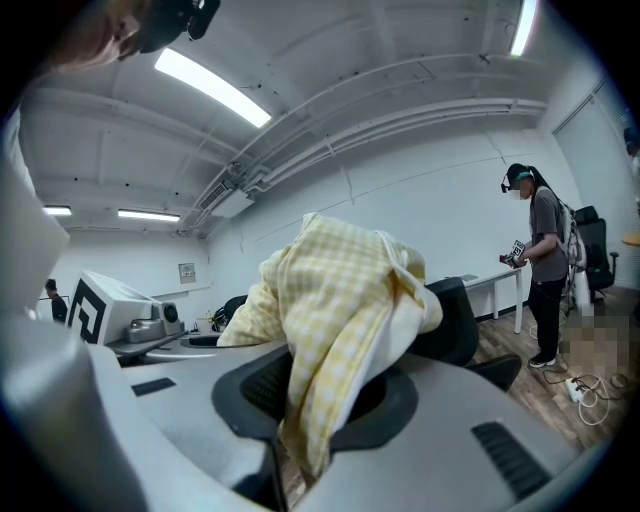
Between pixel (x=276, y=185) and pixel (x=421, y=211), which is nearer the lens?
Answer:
I'd say pixel (x=421, y=211).
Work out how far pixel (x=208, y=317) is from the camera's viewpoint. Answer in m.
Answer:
Maybe 2.9 meters.
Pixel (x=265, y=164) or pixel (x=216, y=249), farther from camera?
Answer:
Pixel (x=216, y=249) is the more distant one.
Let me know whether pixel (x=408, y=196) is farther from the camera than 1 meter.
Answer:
yes
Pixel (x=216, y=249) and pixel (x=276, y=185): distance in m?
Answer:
Estimated: 2.5 meters.
